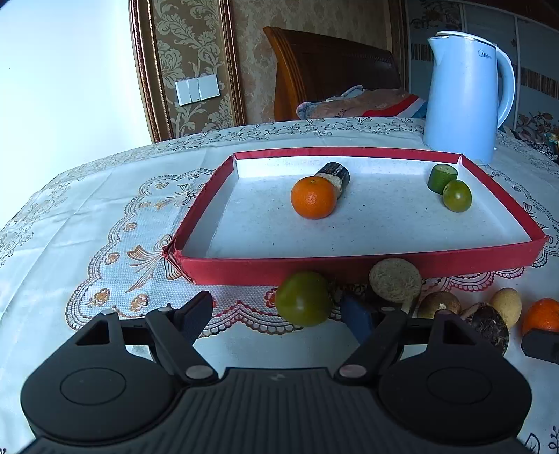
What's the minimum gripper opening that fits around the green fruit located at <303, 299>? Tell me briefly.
I'd put it at 3.2 centimetres.
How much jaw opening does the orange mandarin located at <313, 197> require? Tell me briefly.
My estimate is 4.3 centimetres.
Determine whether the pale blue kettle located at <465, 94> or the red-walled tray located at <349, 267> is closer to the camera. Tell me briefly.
Going with the red-walled tray.
